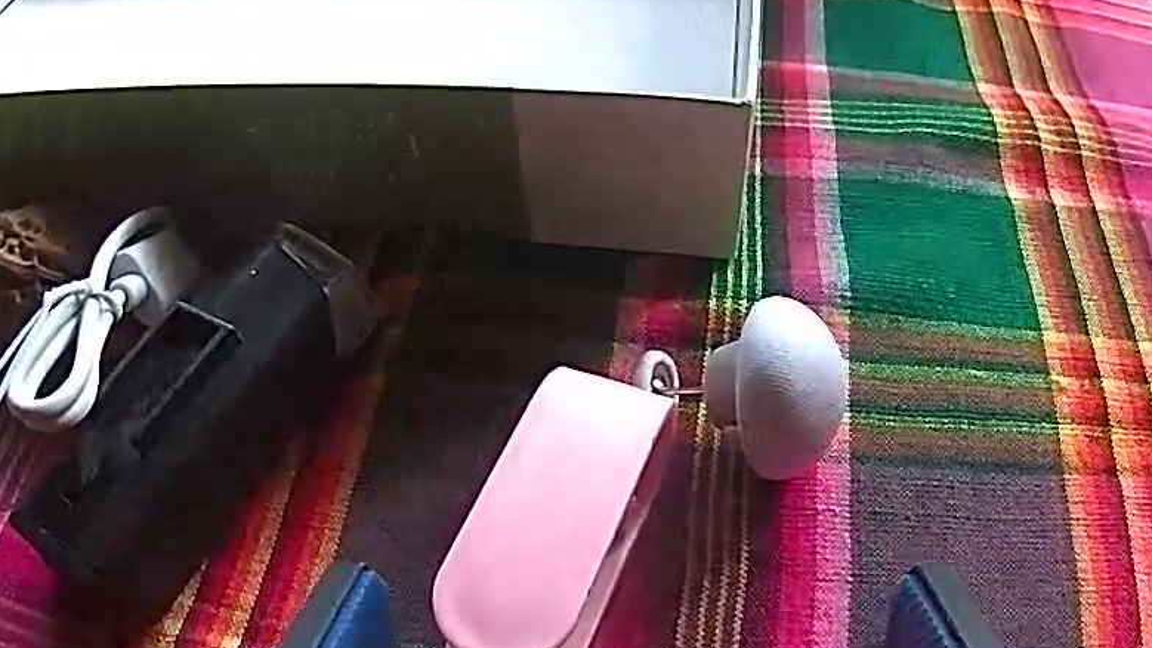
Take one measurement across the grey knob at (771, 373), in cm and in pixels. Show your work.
Actual size ~ 2.1 cm
Edges: (738, 330), (827, 448)
Apparent size = sqrt((827 - 738)**2 + (448 - 330)**2) = 148 px
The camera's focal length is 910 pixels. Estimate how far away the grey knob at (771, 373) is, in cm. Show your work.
Depth = focal length * actual size / apparent size = 910 * 2.1 / 148 = 12.9 cm
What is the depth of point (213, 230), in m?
0.17
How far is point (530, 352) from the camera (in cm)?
15.0
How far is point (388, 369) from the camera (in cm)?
14.9
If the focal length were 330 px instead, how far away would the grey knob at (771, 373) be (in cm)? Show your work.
Depth = focal length * actual size / apparent size = 330 * 2.1 / 148 = 4.7 cm
